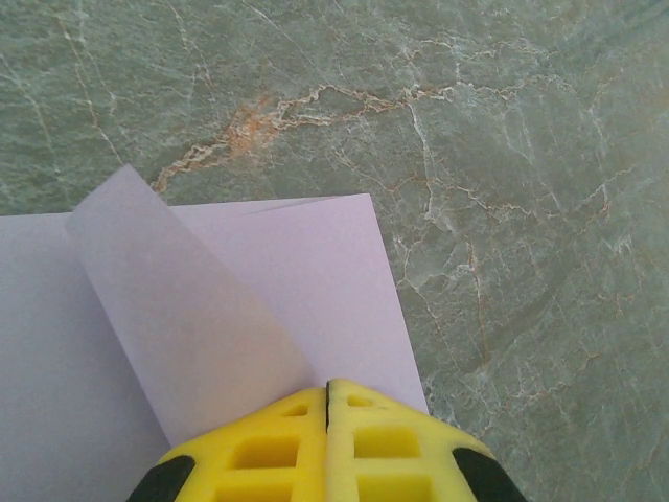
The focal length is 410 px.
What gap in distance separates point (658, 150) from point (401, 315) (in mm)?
271

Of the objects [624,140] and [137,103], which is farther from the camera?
[624,140]

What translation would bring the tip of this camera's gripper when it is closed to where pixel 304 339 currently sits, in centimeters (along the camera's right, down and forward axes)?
(-0.7, -1.4, 0.5)

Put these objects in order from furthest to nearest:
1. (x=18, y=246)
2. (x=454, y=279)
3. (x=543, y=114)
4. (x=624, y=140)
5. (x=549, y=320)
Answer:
(x=624, y=140) → (x=543, y=114) → (x=549, y=320) → (x=454, y=279) → (x=18, y=246)

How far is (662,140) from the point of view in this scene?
0.931 feet

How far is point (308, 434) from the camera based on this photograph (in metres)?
0.068

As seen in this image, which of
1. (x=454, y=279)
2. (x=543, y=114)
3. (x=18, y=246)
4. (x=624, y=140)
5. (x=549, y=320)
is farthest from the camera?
(x=624, y=140)

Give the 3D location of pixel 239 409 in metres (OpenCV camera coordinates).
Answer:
(-0.018, 0.032, 0.084)

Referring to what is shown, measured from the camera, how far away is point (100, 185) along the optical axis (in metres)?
0.079

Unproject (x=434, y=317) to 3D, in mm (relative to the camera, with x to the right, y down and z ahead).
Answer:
(32, 20, 125)

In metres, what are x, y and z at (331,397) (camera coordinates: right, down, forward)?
(0.000, 0.029, 0.081)

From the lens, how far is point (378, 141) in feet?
0.414

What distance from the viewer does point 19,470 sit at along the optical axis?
0.216 ft

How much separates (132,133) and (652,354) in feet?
0.831

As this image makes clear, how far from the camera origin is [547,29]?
0.211 m

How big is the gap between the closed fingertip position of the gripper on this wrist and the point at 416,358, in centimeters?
3.5

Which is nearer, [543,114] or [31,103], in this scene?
[31,103]

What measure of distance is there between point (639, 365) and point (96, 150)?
24.1 cm

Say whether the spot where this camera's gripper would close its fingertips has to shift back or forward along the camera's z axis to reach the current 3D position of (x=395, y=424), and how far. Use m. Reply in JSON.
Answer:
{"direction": "back", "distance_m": 0.023}

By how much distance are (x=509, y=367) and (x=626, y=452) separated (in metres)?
0.088

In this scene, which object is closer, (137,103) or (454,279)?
(137,103)

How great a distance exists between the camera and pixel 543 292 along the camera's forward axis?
16.2 centimetres

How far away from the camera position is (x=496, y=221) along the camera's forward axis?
6.03 inches

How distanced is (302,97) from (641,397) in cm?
20.7

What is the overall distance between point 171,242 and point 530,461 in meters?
0.136

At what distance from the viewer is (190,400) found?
0.263 feet

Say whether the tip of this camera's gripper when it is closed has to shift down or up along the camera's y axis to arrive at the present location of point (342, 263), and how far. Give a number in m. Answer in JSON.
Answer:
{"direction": "up", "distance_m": 0.032}
